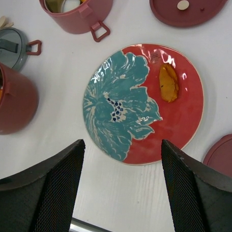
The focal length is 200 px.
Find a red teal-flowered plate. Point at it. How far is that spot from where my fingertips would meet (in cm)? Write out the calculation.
Where the fingertips would meet: pixel (121, 142), depth ≈ 14.9 cm
Red teal-flowered plate: pixel (187, 113), depth ≈ 31.7 cm
Forward = object depth - fingertip depth = 31.7 - 14.9 = 16.8 cm
Right of the fingertips ≈ 10.1 cm
Down from the fingertips ≈ -2.3 cm
Distance = √(forward² + right² + down²) = √(16.8² + 10.1² + (-2.3)²) = 19.7 cm
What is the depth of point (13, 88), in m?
0.36
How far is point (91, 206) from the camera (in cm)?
35.3
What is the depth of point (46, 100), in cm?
43.3
